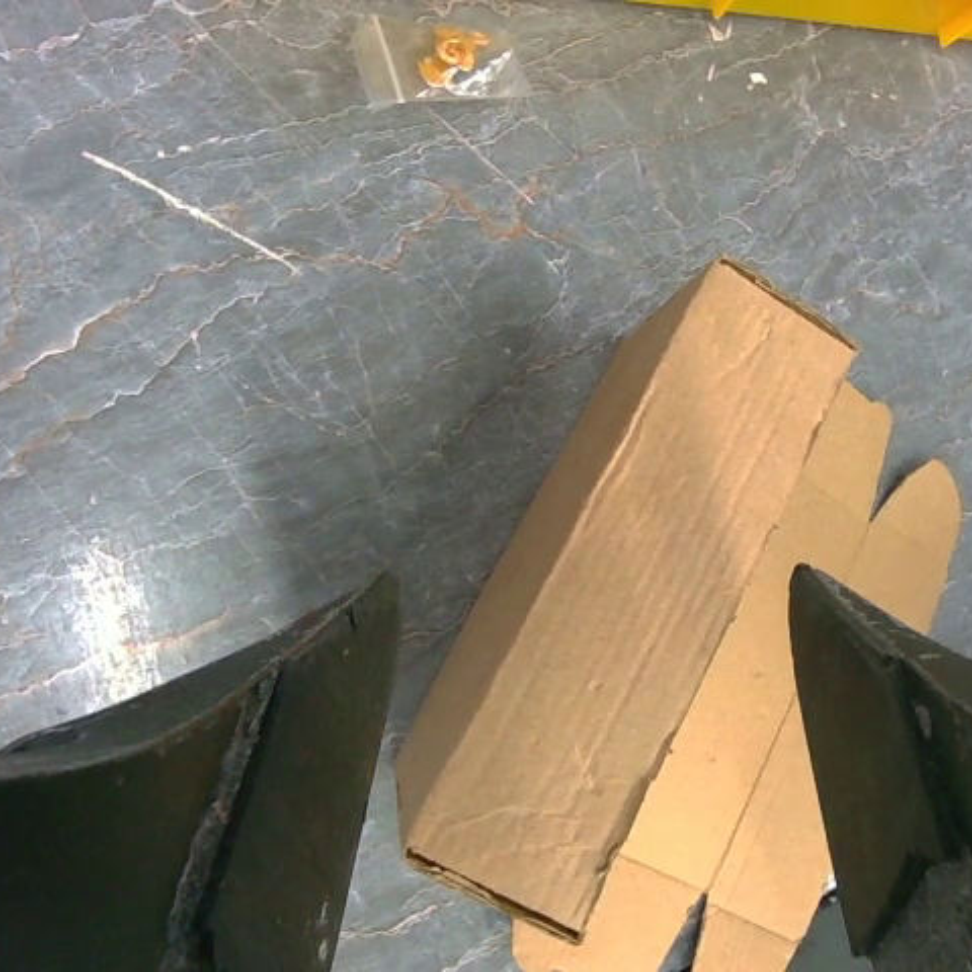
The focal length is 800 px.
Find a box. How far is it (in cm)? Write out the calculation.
Position in the image: (565, 687)
Edges: (470, 890), (758, 281)
Size in the image = sqrt((758 - 470)^2 + (890 - 281)^2) = 674 px
Physical size: about 17.8 cm
Distance = focal length * physical size / size in the image = 800 * 17.8 / 674 = 21.1 cm
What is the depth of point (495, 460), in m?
0.290
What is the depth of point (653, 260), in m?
0.316
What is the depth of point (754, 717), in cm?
32.8
